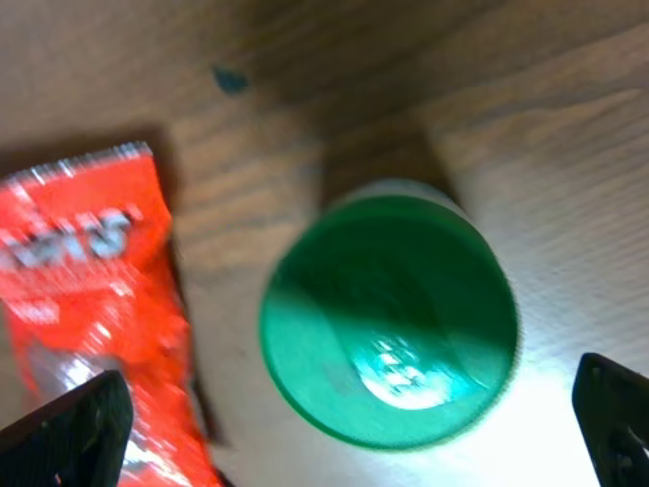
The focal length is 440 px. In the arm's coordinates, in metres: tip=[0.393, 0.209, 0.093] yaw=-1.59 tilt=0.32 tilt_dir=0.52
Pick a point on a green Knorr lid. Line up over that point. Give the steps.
Green Knorr lid: at (390, 313)
Where the gripper would land: (348, 381)
Gap right in the picture ≈ 0.010 m
Gap up in the picture ≈ 0.017 m
Picture right, in the arm's axes = (cos(yaw), sin(yaw)) = (cos(-1.59), sin(-1.59)) = (-0.019, -1.000)
Picture up, in the arm's axes = (-sin(yaw), cos(yaw)) = (1.000, -0.019)
Move = gap right × picture right + gap up × picture up = 0.010 × (-0.019, -1.000) + 0.017 × (1.000, -0.019) = (0.017, -0.010) m
Target = tip + move = (0.393, 0.209) + (0.017, -0.010) = (0.410, 0.199) m
Length of the move = √(0.017² + (-0.010)²) = 0.01972 m
Lined up already (within 0.02 m)? 0.01972 < 0.02, so yes
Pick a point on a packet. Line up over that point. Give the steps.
Packet: at (58, 234)
Where the gripper would land: (348, 381)
Gap right in the picture ≈ -0.132 m
Gap up in the picture ≈ 0.022 m
Picture right, in the arm's axes = (cos(yaw), sin(yaw)) = (cos(-1.59), sin(-1.59)) = (-0.019, -1.000)
Picture up, in the arm's axes = (-sin(yaw), cos(yaw)) = (1.000, -0.019)
Move = gap right × picture right + gap up × picture up = -0.132 × (-0.019, -1.000) + 0.022 × (1.000, -0.019) = (0.025, 0.132) m
Target = tip + move = (0.393, 0.209) + (0.025, 0.132) = (0.418, 0.341) m
Length of the move = √(0.025² + 0.132²) = 0.134 m
Lined up already (within 0.02 m)? 0.134 ≥ 0.02, so no
